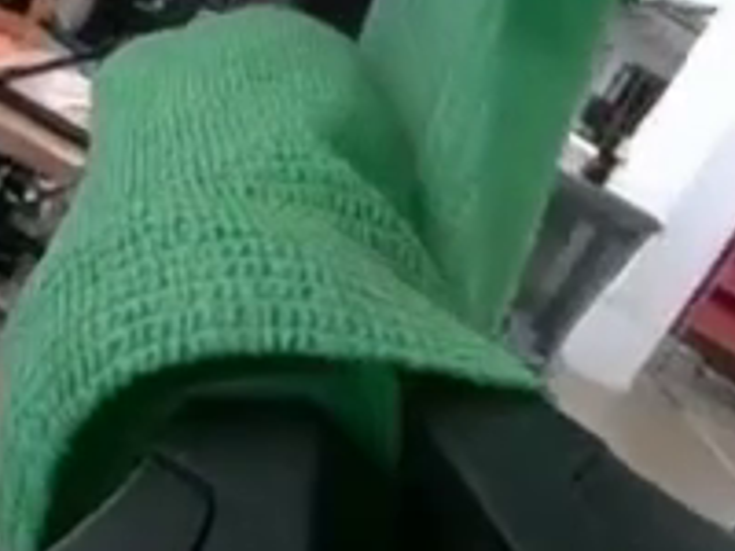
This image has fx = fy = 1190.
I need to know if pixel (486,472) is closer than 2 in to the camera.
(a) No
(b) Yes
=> a
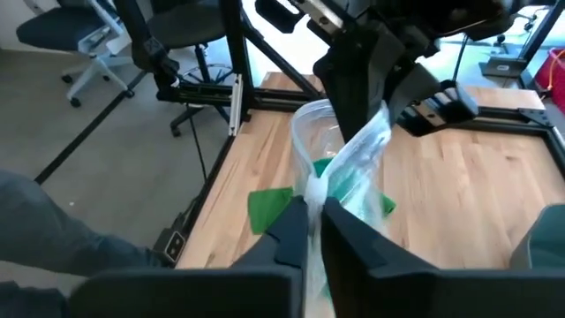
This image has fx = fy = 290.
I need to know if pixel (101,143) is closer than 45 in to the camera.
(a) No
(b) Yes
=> a
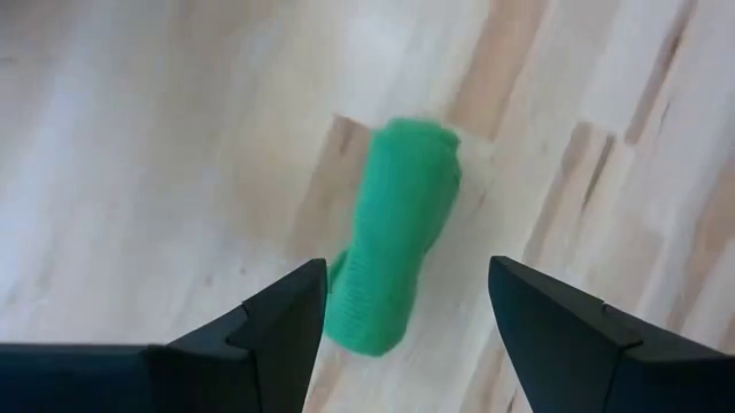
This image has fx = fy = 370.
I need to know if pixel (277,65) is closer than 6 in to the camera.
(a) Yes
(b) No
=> b
